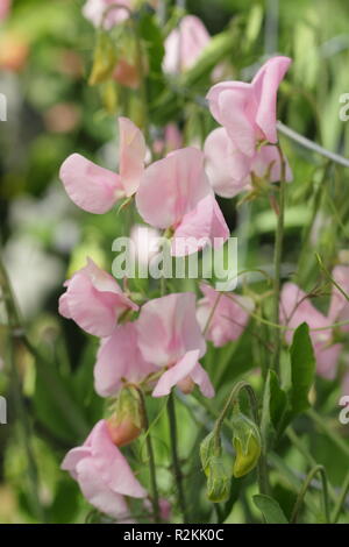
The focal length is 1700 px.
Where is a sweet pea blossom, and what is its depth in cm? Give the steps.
Pixel: (182, 201)
Edge pixels: (161, 160), (203, 247)
Size in the image = sqrt((203 - 161)**2 + (247 - 160)**2) = 97 px
Actual size ~ 3.2 cm
Distance from the camera = focal length * actual size / size in the image = 1700 * 3.2 / 97 = 56.1 cm
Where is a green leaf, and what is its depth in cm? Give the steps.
Pixel: (301, 368)
Edge pixels: (298, 413), (304, 322)
Size in the image = sqrt((304 - 298)**2 + (413 - 322)**2) = 91 px
Actual size ~ 3.1 cm
Distance from the camera = focal length * actual size / size in the image = 1700 * 3.1 / 91 = 57.9 cm
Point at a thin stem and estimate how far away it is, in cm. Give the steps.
Pixel: (279, 258)
Edge pixels: (275, 368), (279, 144)
Size in the image = sqrt((279 - 275)**2 + (368 - 144)**2) = 224 px
Actual size ~ 7.6 cm
Distance from the camera = focal length * actual size / size in the image = 1700 * 7.6 / 224 = 57.7 cm
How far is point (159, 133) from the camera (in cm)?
77.2
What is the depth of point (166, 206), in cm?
55.9
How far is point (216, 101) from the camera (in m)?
0.562
